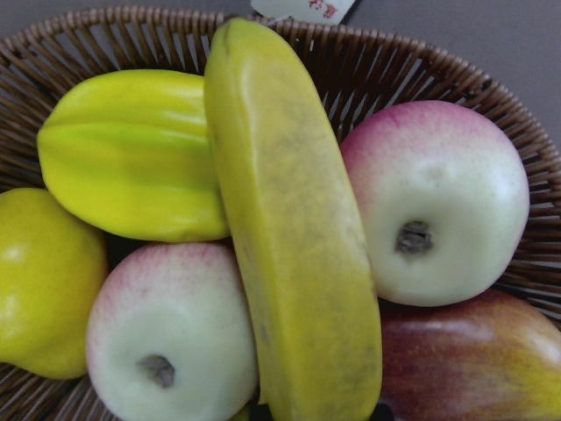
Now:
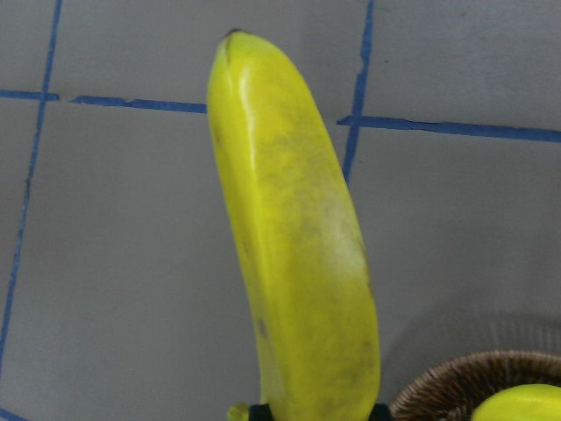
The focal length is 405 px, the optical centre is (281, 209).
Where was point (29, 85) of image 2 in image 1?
out of view
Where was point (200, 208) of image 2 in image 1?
out of view
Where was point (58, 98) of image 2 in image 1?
out of view
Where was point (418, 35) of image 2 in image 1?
out of view
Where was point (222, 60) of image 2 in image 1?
moved
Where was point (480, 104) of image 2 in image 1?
out of view
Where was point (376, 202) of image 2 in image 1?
out of view
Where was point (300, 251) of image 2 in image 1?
moved
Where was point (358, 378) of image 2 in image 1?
moved
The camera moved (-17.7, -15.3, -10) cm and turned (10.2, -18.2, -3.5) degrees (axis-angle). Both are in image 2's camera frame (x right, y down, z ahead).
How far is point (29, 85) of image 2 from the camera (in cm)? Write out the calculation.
Same point in image 1: out of view, so can't triangulate
Estimated depth ≈ 52.3 cm
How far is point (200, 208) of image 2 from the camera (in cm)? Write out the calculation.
Same point in image 1: out of view, so can't triangulate
Estimated depth ≈ 43.2 cm
